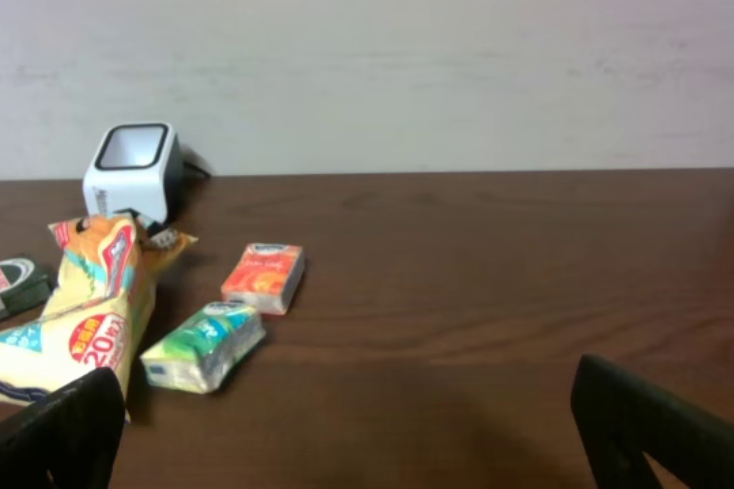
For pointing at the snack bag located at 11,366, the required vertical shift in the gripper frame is down.
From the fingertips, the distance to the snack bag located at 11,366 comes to 0.256 m.
